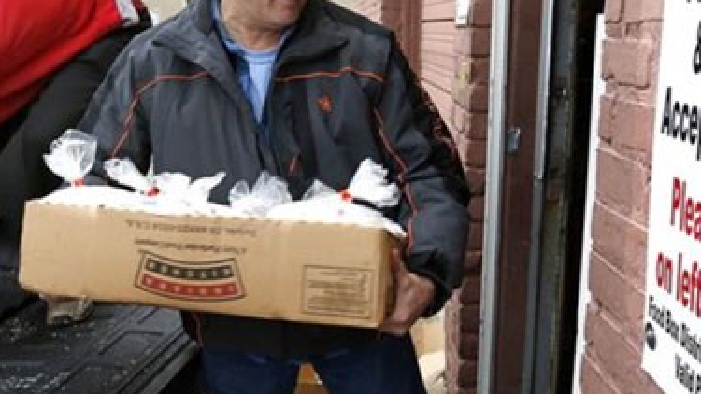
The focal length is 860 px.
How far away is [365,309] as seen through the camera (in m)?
1.80

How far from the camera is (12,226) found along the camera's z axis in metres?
3.95

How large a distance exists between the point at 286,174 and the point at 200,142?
239 mm

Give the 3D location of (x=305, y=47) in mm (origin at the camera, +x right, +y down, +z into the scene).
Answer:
(-117, -388, 2205)

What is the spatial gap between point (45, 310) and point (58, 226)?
1595 millimetres

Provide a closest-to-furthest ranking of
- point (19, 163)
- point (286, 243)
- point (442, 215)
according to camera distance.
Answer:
1. point (286, 243)
2. point (442, 215)
3. point (19, 163)

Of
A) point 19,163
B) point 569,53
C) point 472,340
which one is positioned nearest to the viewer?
point 569,53

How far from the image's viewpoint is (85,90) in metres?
3.34

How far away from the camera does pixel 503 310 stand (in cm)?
282

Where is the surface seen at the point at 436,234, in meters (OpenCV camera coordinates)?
(0.21, 0.09, 2.11)

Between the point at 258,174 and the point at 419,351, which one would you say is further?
the point at 419,351

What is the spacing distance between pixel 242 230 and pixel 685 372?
88 centimetres

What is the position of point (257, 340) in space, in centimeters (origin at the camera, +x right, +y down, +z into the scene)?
(-25, 38, 227)

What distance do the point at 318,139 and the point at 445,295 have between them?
51 cm

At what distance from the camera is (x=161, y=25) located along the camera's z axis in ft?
7.65

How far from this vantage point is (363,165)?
2079 millimetres

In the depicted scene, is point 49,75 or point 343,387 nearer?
point 343,387

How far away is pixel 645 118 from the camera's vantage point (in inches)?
66.3

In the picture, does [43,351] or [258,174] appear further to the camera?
[43,351]

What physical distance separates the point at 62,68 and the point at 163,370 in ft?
4.38

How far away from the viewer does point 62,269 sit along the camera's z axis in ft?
6.20

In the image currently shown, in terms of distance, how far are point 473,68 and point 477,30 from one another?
0.41 ft

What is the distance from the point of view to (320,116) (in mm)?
2229
